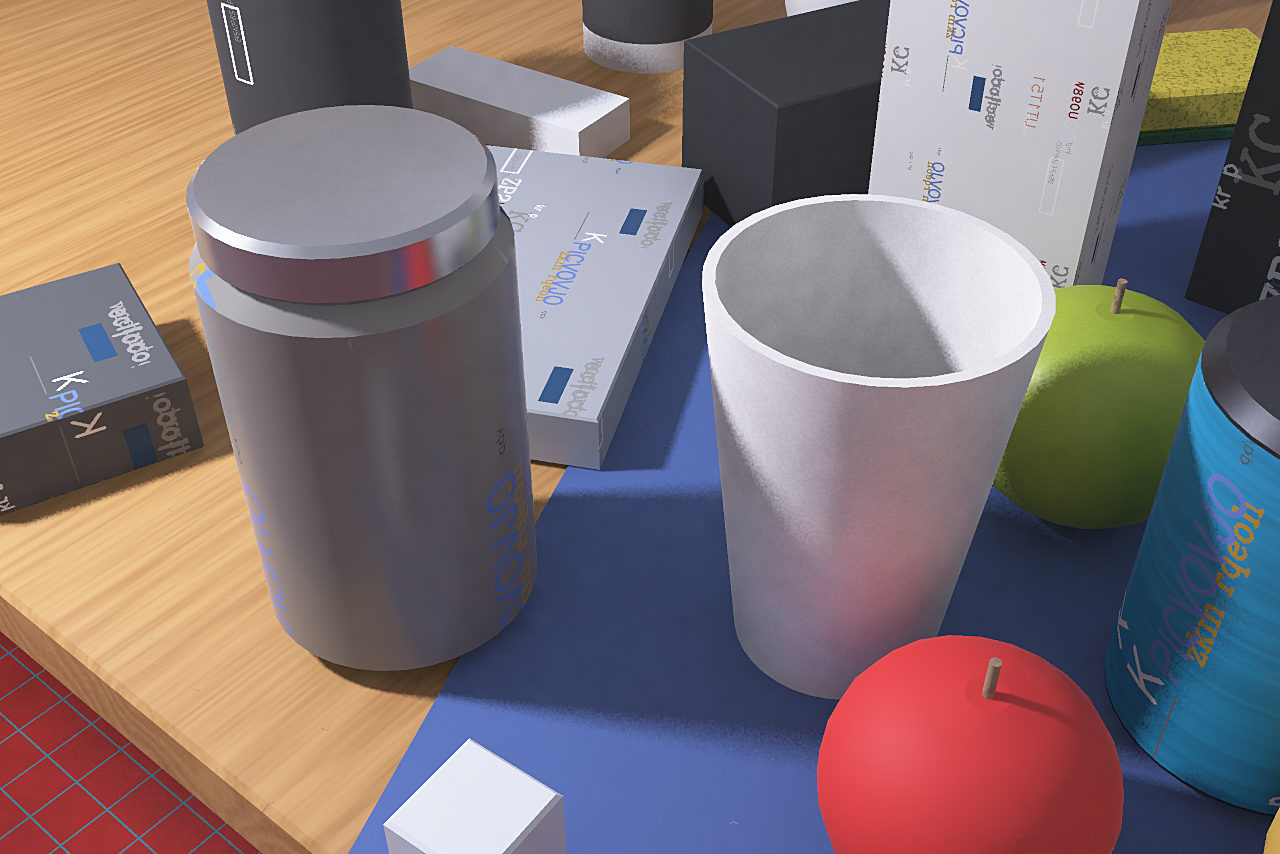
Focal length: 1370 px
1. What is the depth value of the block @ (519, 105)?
approx. 597 millimeters
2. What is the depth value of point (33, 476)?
approx. 420 millimeters
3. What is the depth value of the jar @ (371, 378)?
approx. 303 millimeters
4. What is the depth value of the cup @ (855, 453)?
approx. 297 millimeters
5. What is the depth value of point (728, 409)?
approx. 316 millimeters
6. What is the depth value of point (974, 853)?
approx. 273 millimeters
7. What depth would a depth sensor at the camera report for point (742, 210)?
approx. 536 millimeters
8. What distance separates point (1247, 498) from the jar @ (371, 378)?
approx. 190 millimeters
